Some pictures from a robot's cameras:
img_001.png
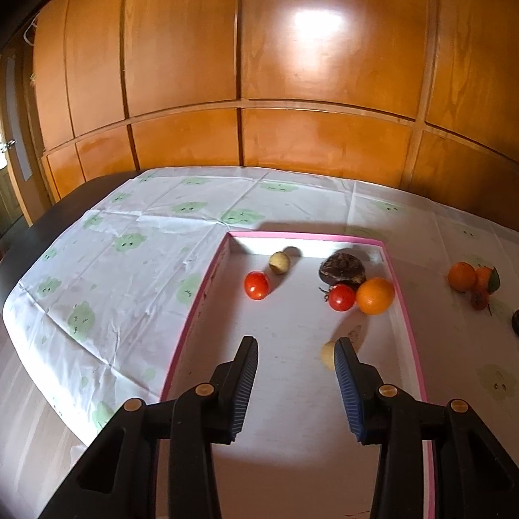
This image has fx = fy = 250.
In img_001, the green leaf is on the right.
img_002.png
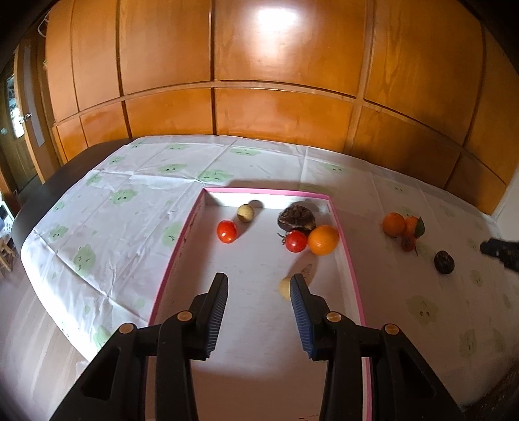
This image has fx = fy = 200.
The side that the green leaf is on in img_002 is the right.
